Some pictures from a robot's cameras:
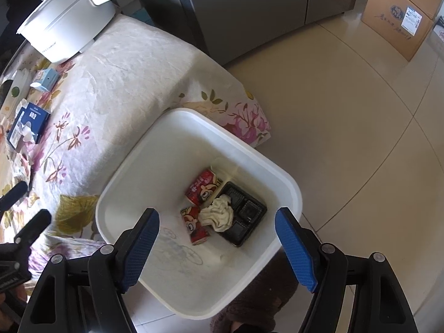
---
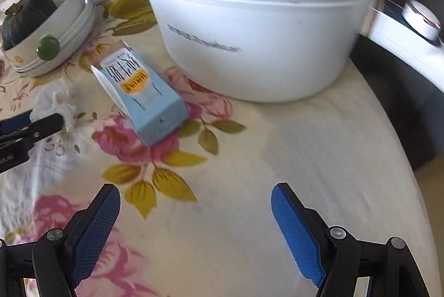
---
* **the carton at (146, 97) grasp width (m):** 0.045
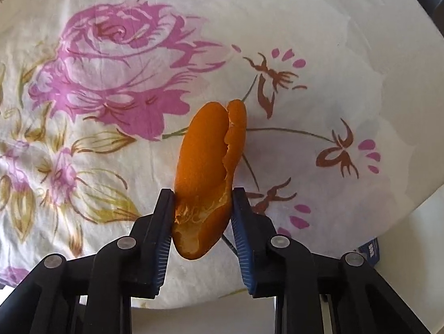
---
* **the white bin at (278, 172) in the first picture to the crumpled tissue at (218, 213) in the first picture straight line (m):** 0.245
